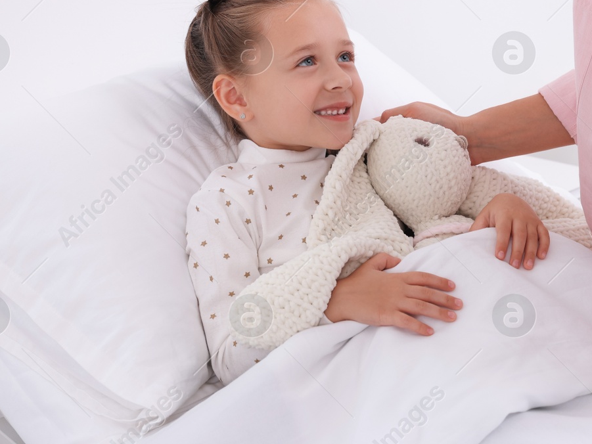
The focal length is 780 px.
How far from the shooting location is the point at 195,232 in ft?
3.78

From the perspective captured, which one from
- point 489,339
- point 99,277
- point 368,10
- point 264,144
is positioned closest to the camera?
point 489,339

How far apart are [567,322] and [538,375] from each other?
0.10 meters

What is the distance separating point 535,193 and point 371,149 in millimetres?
296

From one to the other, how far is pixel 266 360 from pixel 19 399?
416 mm

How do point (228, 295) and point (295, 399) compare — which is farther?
point (228, 295)

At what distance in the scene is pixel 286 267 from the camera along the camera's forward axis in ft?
3.46

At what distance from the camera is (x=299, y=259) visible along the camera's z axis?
1.07m

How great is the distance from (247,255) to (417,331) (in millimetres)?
310

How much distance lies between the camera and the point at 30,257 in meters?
1.12

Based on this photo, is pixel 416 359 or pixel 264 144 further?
pixel 264 144

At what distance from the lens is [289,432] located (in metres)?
0.92

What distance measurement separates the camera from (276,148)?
1.28 meters

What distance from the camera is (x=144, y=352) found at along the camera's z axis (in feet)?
3.42

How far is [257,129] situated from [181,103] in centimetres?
16

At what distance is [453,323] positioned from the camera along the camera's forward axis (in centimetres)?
94

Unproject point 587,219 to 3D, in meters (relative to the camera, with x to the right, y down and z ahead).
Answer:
(0.44, 0.00, 1.13)

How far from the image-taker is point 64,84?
1563 mm

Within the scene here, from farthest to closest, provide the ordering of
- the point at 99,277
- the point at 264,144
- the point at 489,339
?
1. the point at 264,144
2. the point at 99,277
3. the point at 489,339

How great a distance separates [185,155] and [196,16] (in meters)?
0.25

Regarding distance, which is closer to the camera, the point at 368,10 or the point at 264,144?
the point at 264,144

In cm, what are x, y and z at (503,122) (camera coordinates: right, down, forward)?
(35, -17, 128)

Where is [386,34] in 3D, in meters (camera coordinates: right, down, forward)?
(0.24, -0.50, 2.06)
